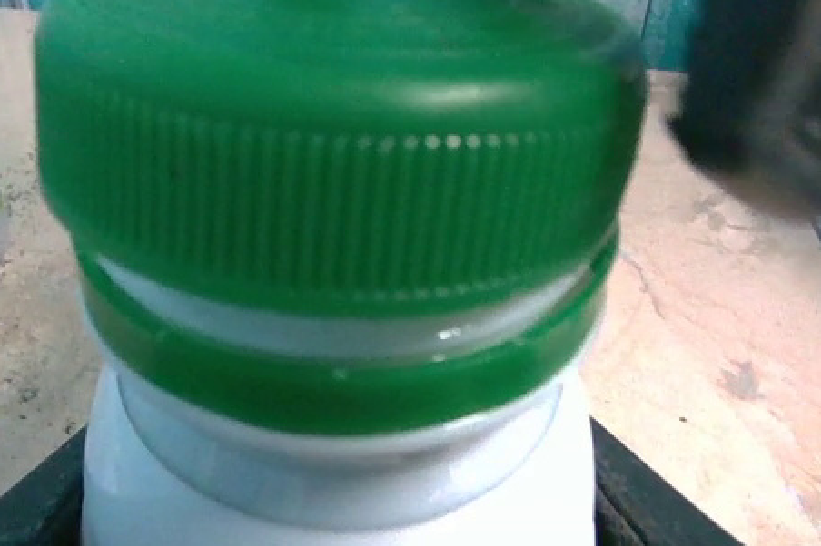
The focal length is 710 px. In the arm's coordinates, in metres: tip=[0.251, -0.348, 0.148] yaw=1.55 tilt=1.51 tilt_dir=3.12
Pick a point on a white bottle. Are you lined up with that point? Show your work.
White bottle: pixel (331, 534)
Spot straight below the gripper: (338, 433)
Offset right in the image ≈ 0.000 m
Offset up in the image ≈ -0.030 m
Image right, in the arm's axes = (cos(yaw), sin(yaw)) = (cos(1.55), sin(1.55)) = (0.021, 1.000)
Image up, in the arm's axes = (-sin(yaw), cos(yaw)) = (-1.000, 0.021)
Move = offset right * image right + offset up * image up = 0.000 * (0.021, 1.000) + (-0.030) * (-1.000, 0.021) = (0.030, -0.001) m
New position = tip + move = (0.251, -0.348) + (0.030, -0.001) = (0.281, -0.349) m
Distance to move = sqrt(0.030^2 + (-0.001)^2) = 0.030 m
Lined up (within 0.02 m)? 0.030 >= 0.02, so no
